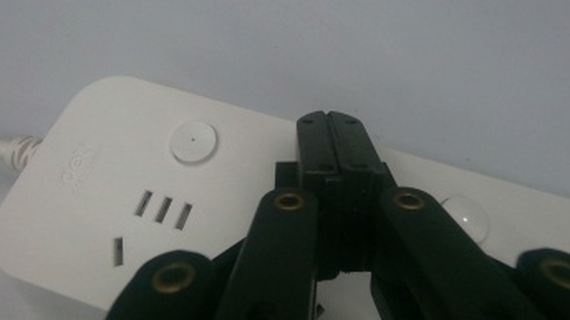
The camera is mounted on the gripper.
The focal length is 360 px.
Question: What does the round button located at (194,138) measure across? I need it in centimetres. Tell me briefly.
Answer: Maybe 1.4 centimeters.

